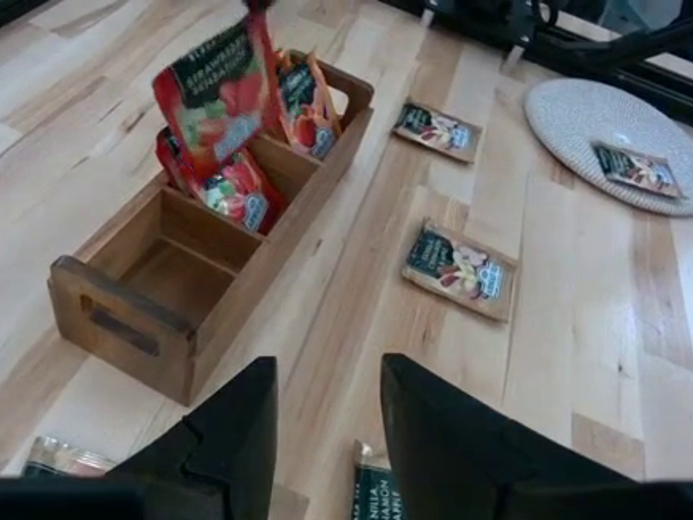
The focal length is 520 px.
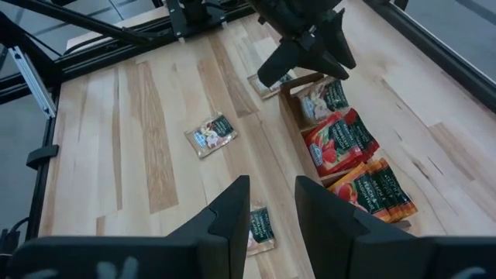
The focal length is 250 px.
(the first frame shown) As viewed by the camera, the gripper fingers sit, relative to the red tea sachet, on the right.
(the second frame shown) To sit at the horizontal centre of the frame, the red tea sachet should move left.
